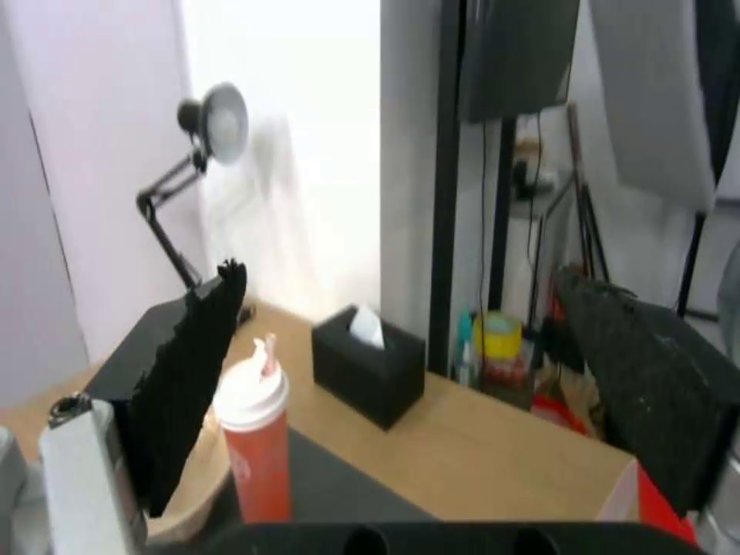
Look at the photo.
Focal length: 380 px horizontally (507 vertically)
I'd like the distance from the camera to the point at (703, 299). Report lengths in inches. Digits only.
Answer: 85.4
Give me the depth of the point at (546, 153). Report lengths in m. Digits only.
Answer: 2.478
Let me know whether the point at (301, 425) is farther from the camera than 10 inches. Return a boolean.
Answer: true
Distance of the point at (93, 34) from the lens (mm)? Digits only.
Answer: 1009
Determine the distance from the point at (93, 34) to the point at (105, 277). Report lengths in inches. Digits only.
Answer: 20.8
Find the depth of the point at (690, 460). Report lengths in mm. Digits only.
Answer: 77
